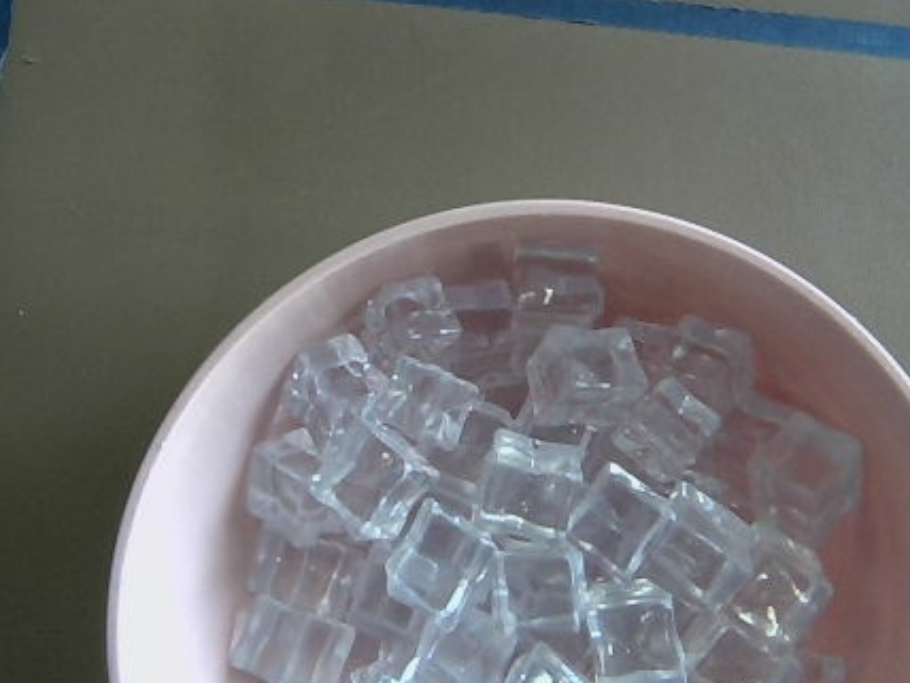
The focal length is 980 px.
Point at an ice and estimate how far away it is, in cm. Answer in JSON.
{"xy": [296, 650], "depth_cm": 27.3}
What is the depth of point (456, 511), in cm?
26.6
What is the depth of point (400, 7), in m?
0.32
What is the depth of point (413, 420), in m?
0.27
